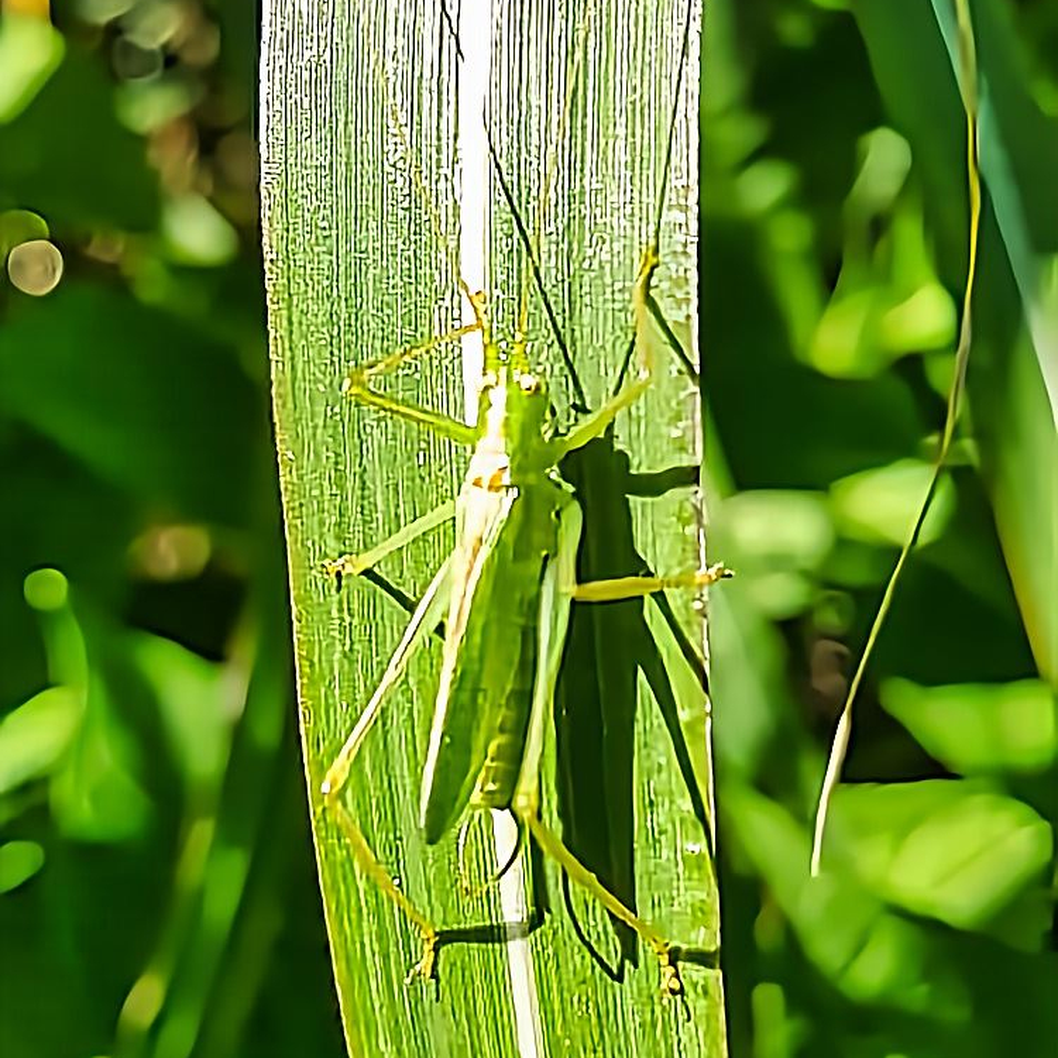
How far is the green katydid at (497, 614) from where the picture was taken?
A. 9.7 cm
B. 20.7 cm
A
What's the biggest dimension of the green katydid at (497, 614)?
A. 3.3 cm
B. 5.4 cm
A
